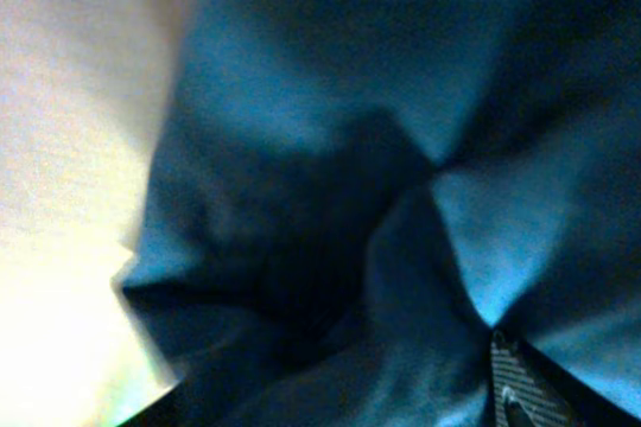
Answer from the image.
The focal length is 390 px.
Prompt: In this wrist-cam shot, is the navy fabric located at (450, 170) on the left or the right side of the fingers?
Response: Right.

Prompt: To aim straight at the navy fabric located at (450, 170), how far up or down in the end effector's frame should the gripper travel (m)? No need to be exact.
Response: Up: 0.04 meters.

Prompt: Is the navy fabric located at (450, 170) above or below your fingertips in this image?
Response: Above.

